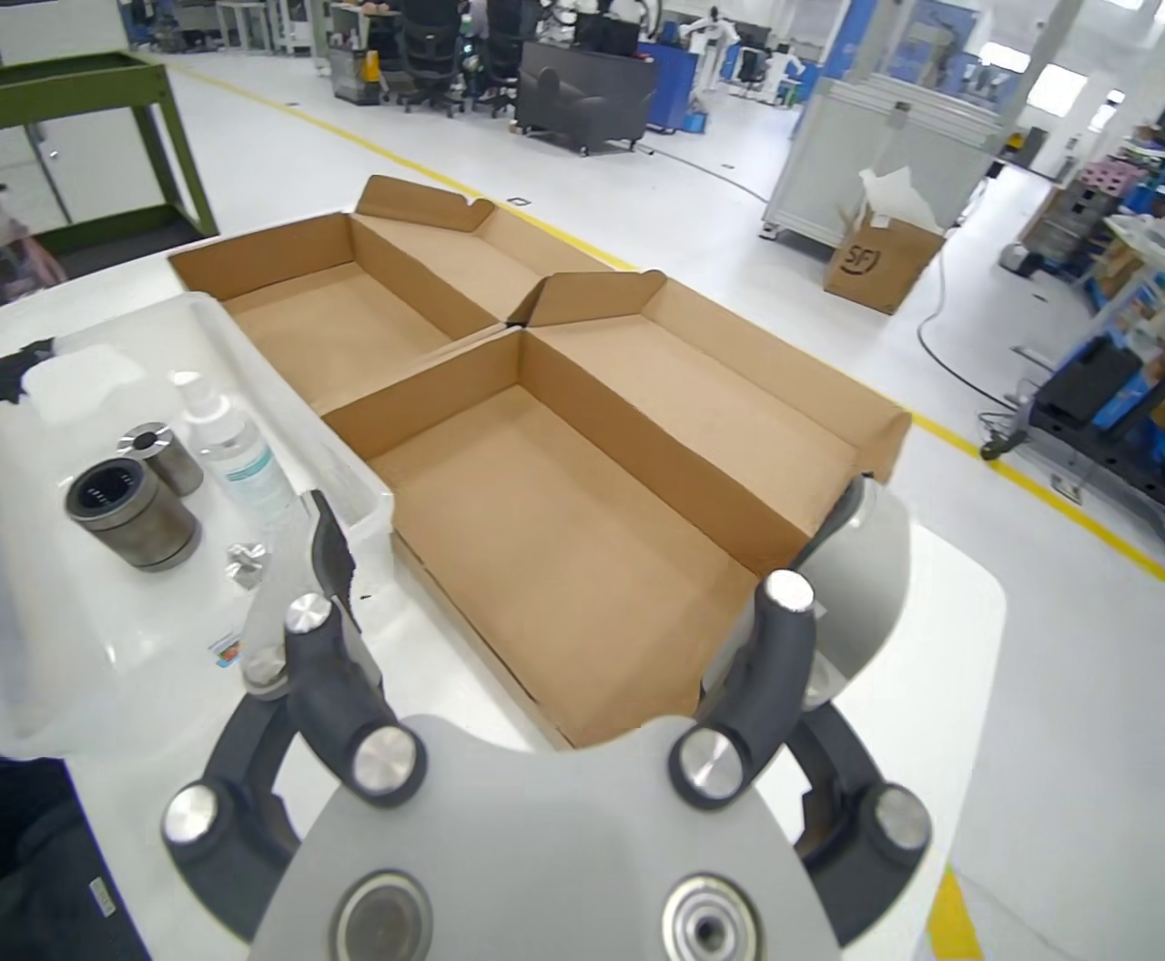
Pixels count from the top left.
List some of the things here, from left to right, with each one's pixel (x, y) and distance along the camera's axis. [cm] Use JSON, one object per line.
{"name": "metal cylindrical bearing", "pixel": [121, 501], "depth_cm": 25.8}
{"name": "small silver metal part", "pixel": [155, 445], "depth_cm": 31.1}
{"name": "small silver metal part", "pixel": [192, 813], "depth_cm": 6.1}
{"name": "clear spray bottle", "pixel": [227, 441], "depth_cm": 26.3}
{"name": "small silver metal part", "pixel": [247, 561], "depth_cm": 26.9}
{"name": "small silver metal part", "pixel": [263, 666], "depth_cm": 8.0}
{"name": "open brown cardboard box", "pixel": [340, 305], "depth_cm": 52.3}
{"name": "small silver metal part", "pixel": [385, 760], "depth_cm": 5.6}
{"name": "black office chair", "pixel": [430, 29], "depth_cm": 318.4}
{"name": "black office chair", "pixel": [502, 47], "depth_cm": 343.5}
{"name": "open brown cardboard box", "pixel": [599, 485], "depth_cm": 39.6}
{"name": "small silver metal part", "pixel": [710, 763], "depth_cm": 5.5}
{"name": "cardboard box with paper", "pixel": [890, 241], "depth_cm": 187.2}
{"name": "small silver metal part", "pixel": [903, 819], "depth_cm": 6.0}

